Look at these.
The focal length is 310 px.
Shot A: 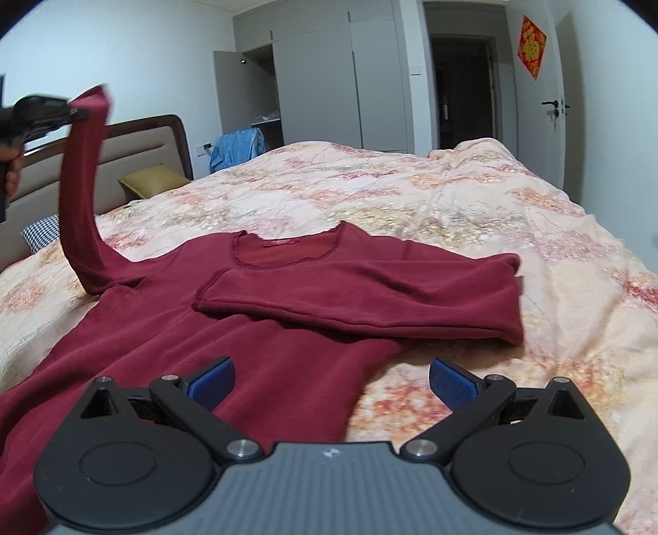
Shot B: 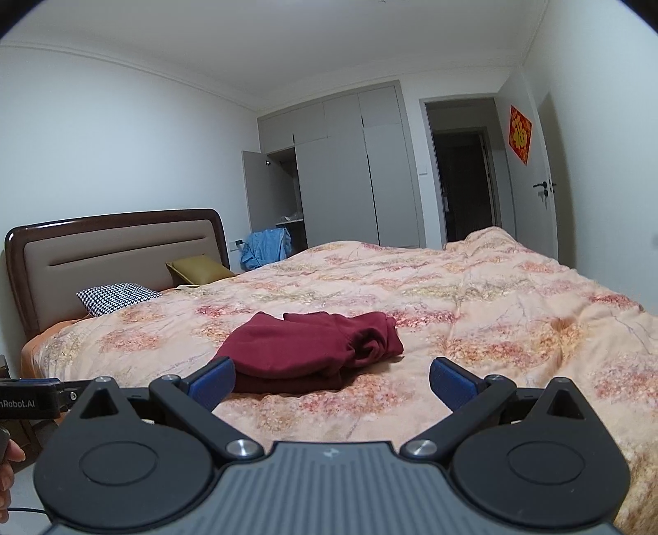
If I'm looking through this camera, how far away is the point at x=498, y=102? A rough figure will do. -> About 2.3 m
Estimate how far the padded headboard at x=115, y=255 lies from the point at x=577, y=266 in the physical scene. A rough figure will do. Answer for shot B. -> About 3.5 m
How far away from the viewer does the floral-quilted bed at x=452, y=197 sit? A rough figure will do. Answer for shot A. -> About 0.6 m
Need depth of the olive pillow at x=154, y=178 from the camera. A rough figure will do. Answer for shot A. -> About 1.6 m
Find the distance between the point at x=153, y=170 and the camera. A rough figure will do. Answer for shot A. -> About 1.7 m
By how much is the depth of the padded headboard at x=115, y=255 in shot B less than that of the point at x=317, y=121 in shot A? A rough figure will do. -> 1.1 m
